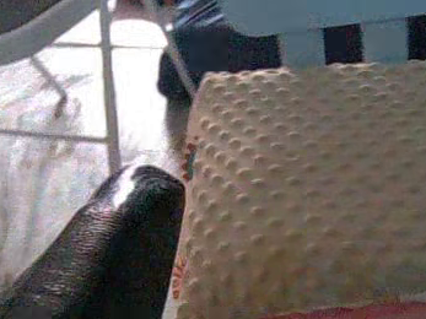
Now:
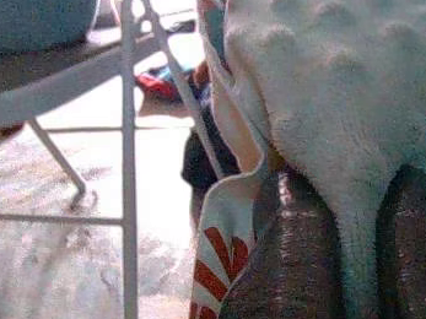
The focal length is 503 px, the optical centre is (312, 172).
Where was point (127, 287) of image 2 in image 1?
hidden
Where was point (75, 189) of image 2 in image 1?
[57, 96]
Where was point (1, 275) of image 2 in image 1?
[0, 176]
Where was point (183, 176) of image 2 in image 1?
[159, 88]
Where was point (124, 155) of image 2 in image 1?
[104, 84]
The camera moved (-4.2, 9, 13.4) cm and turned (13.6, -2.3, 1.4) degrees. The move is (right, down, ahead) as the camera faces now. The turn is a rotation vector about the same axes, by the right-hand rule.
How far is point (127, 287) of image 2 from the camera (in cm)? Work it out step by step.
Same point in image 1: hidden, so can't triangulate
Depth: about 76.0 cm
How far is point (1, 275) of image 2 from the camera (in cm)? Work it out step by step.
Same point in image 1: (0, 176)
Lens distortion: small
With the camera's turn undone = (0, 176) rotated by (-13.6, 2.3, -1.4) degrees = (20, 304)
Parallax in y = 304 - 275 = 29 px
Pixels from centre = 304 - 172 = 132 px
Depth = (focal length * move down - pixels from centre * move ahead) / parallax = (503 * 9 - 132 * 13.4) / 29 = (4527 - 1768.8) / 29 = 2758.2 / 29 = 95.1 cm
